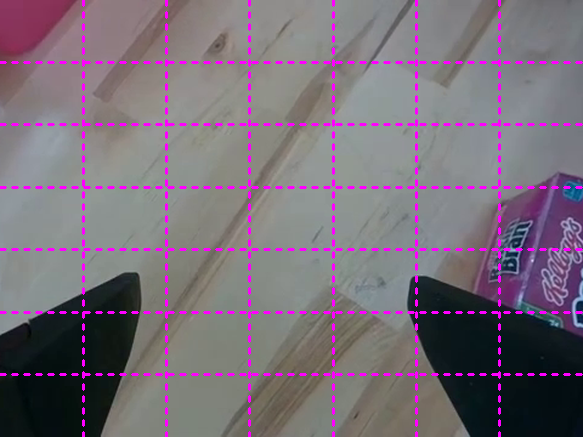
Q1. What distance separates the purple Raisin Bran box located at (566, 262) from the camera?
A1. The depth of the purple Raisin Bran box located at (566, 262) is 154 millimeters.

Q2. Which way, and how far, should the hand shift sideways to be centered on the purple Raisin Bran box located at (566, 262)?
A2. The left/right displacement of the purple Raisin Bran box located at (566, 262) relative to the tool tip is 119 millimeters right.

